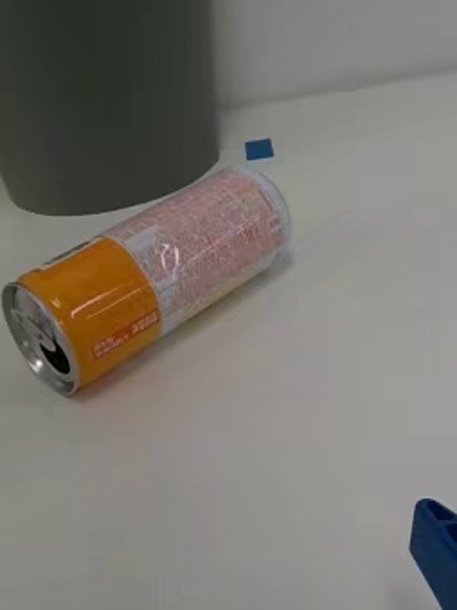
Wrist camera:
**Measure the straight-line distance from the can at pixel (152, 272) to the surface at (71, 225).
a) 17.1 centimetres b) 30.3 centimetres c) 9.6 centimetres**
a

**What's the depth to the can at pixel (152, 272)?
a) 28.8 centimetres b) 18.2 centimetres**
a

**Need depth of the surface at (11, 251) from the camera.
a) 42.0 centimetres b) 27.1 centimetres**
a

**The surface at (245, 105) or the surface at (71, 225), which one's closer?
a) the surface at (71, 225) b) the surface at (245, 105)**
a

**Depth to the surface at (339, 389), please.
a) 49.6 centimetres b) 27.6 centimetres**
b

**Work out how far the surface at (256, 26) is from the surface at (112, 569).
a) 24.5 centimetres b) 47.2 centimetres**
b

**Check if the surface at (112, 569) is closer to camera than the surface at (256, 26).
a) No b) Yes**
b

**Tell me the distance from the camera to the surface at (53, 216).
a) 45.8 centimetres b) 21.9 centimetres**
a

